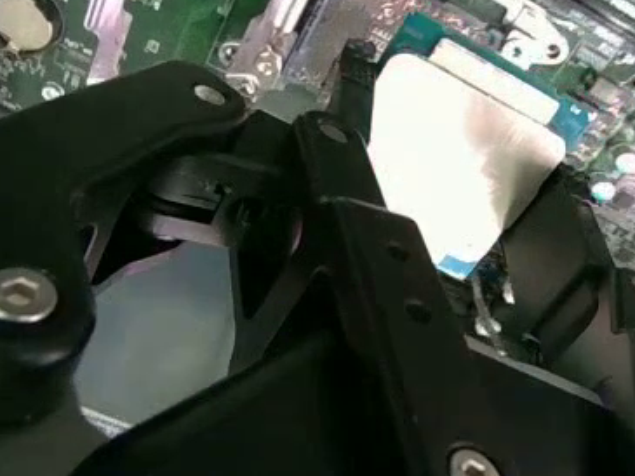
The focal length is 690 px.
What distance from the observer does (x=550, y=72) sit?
22.5 centimetres

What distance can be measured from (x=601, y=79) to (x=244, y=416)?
20.0 centimetres

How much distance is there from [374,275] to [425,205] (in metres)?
0.073

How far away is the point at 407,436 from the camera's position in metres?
0.063

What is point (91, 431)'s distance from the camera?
68 millimetres

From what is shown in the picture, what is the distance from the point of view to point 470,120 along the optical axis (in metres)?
0.137

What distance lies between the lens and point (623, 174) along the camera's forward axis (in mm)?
243

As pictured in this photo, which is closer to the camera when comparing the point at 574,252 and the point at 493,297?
the point at 574,252

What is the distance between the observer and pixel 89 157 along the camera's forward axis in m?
0.085

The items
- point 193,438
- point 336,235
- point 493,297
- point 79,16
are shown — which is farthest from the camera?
point 493,297

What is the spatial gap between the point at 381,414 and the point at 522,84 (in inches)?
3.48

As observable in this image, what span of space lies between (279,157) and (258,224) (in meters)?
0.011

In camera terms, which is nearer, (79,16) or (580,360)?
(580,360)

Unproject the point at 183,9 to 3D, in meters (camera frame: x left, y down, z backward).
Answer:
(0.045, -0.077, -0.233)

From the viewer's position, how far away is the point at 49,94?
259mm

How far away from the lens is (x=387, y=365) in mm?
70

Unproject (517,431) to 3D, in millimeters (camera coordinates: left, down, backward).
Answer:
(-23, 22, -78)

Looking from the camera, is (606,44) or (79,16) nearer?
(606,44)

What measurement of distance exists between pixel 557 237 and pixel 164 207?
7.6 cm

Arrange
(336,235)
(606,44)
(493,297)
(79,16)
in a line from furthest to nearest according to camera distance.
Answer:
(493,297) → (79,16) → (606,44) → (336,235)

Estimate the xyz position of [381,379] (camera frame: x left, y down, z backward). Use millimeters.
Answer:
(-6, 14, -69)

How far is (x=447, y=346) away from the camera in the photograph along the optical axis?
75 millimetres

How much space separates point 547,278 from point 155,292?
14.5 cm
